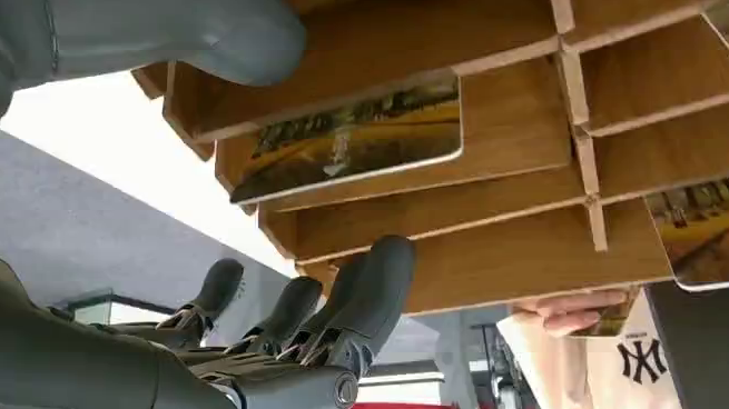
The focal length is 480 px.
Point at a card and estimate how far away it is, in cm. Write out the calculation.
Location: (392, 133)
Edge pixels: (251, 171), (459, 116)
Span in pixels = sqrt((459 - 251)**2 + (171 - 116)**2) = 215 px
Real span ~ 5.1 cm
Depth = focal length * real span / span in pixels = 480 * 5.1 / 215 = 11.4 cm
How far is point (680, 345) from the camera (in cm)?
16.8
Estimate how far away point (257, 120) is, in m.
0.14
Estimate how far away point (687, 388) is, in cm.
16.1
